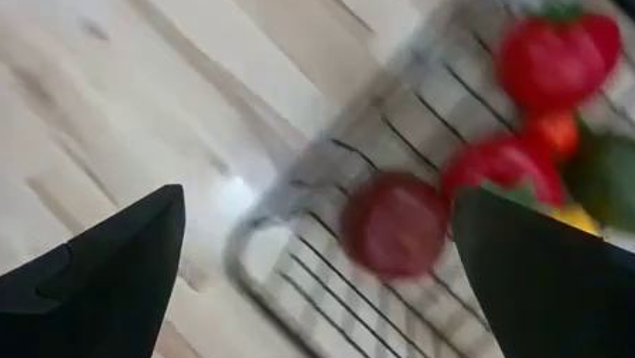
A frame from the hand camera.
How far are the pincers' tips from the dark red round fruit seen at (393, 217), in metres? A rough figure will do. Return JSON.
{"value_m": 0.17}

